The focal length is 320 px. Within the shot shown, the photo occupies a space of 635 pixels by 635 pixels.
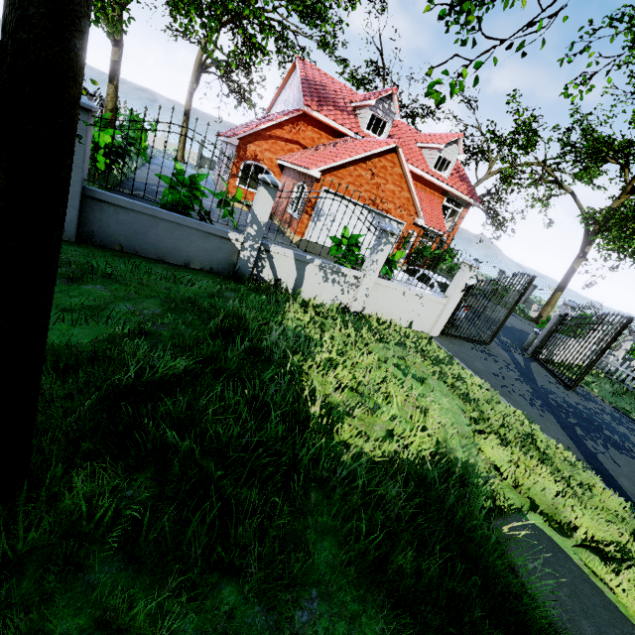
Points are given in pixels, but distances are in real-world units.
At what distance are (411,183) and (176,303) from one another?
14.1 meters

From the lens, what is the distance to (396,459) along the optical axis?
376cm

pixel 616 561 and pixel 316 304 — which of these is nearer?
pixel 616 561

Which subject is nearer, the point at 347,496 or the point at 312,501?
the point at 312,501

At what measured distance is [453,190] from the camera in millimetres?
23234

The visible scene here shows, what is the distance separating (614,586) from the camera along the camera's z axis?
3598 millimetres

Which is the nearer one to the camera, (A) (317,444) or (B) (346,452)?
(A) (317,444)

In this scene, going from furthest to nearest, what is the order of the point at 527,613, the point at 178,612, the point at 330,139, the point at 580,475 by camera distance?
the point at 330,139 > the point at 580,475 > the point at 527,613 > the point at 178,612

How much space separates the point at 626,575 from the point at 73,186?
379 inches

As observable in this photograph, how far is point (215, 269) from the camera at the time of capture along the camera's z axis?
7156mm

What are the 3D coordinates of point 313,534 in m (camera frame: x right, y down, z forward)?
(-0.04, 1.80, 2.64)

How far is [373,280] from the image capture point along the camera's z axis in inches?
338

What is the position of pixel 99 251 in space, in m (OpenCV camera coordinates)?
(-4.05, -1.23, 5.90)

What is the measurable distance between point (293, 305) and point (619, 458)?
8.32 meters

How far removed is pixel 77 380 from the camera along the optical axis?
3.09 meters

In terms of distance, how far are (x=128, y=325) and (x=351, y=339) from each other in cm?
395

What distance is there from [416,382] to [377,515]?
346 cm

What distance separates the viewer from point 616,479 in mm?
6348

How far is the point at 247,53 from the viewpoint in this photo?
10.1 m

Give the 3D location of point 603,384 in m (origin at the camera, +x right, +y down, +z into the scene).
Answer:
(12.03, 2.81, 13.34)

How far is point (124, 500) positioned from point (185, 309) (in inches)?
132

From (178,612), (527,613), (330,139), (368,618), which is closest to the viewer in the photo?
(178,612)

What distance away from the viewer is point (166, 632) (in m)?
1.81
